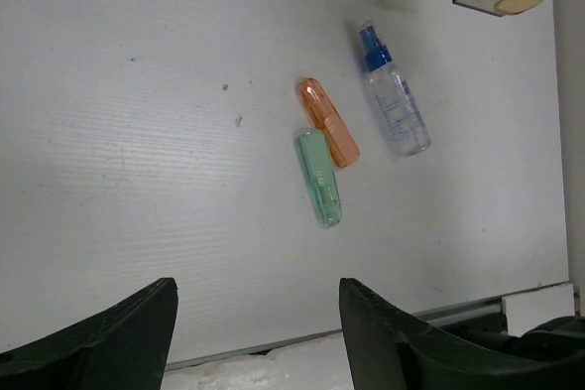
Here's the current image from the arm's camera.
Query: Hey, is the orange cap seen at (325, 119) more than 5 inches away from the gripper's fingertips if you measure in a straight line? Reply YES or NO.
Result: YES
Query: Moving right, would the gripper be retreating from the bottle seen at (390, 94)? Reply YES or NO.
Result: NO
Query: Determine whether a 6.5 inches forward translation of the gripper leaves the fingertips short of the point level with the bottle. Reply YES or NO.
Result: YES
